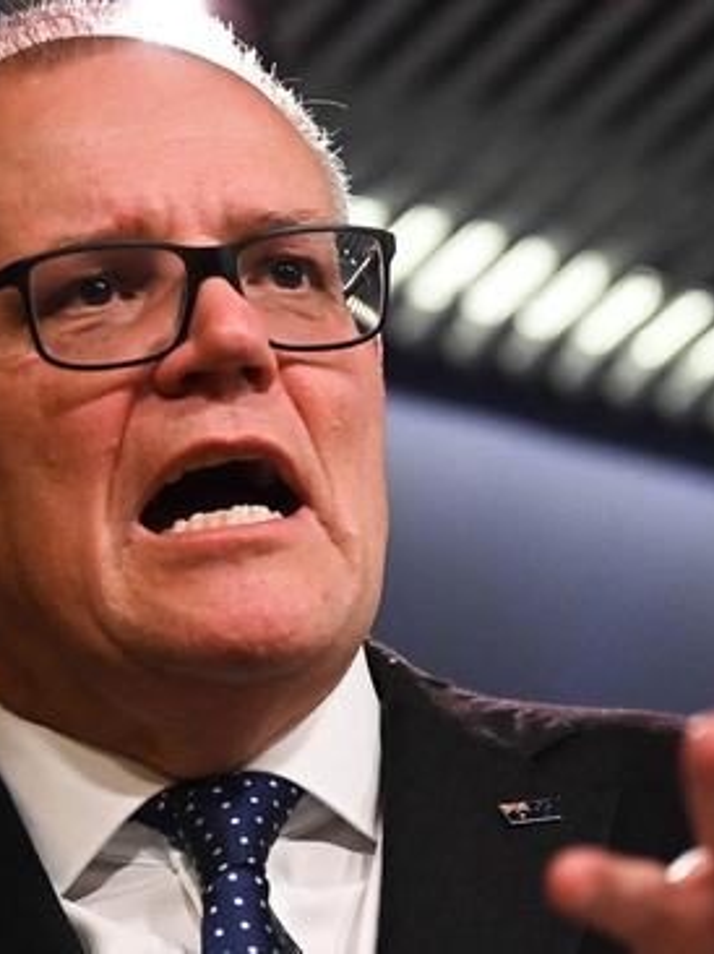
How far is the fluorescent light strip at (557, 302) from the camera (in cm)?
587.5
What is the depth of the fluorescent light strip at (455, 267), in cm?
574.2
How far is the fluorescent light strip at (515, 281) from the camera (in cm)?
583.2
